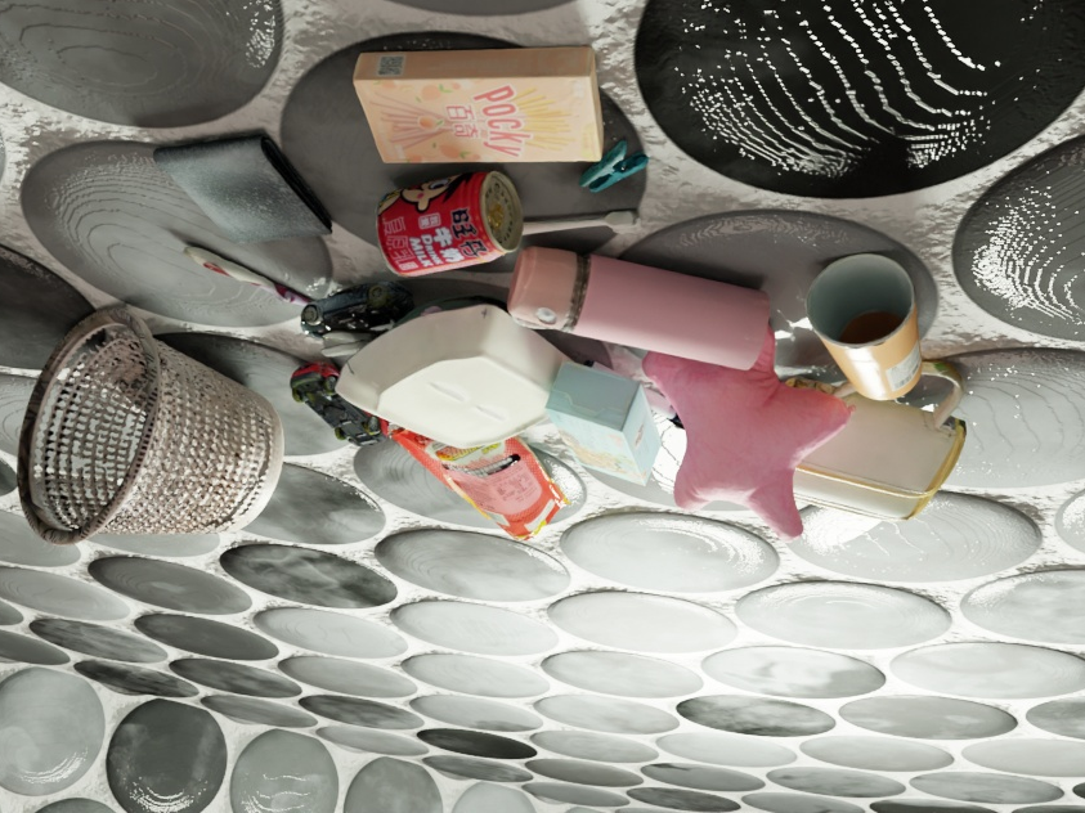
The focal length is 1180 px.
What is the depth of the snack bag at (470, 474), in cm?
125.3
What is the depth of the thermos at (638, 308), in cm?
94.0
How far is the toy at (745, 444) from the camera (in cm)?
101.2
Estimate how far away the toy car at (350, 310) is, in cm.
102.8
